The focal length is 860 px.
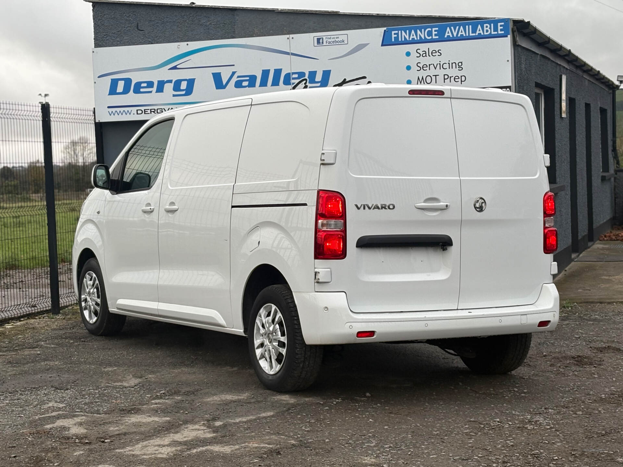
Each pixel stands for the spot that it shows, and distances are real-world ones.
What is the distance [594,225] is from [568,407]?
39.8ft

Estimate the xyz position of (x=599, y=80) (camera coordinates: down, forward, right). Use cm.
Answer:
(-322, 1803, 606)

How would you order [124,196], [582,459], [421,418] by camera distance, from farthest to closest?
[124,196] → [421,418] → [582,459]

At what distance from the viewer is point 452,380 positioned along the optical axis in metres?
6.28

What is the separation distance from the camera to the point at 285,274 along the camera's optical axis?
18.1 ft

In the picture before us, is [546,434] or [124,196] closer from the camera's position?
[546,434]

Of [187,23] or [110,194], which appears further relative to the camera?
[187,23]

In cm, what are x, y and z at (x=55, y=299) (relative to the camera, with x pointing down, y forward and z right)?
(75, 971, -291)

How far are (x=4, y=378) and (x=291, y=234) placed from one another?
8.76 ft

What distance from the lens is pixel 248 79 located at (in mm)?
11750

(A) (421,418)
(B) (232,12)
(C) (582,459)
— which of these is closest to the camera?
(C) (582,459)

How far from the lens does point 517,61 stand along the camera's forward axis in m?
10.7

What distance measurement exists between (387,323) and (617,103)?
70.0 ft

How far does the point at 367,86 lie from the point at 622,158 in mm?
26153

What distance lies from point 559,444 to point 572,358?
250 cm

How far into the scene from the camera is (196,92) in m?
12.0

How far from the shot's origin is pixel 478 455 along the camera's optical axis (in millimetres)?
4426

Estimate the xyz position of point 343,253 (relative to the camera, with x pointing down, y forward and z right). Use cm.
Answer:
(12, 527, 20)

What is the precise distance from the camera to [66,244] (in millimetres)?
12164

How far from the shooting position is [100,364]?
6969 mm

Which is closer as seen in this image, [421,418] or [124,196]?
[421,418]

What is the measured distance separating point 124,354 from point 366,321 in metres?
2.94

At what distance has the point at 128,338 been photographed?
27.0 feet
